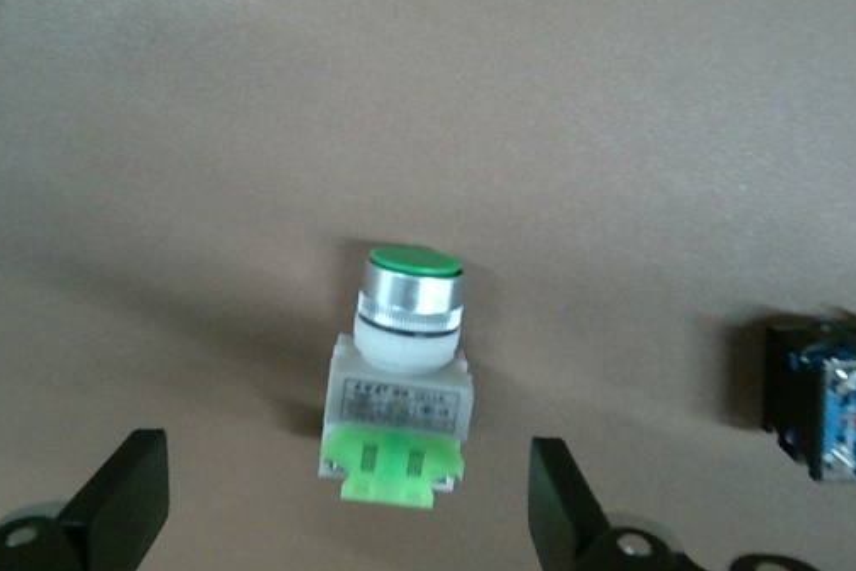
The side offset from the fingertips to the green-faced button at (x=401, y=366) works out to 13 millimeters right.
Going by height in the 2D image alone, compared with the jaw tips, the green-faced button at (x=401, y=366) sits higher.
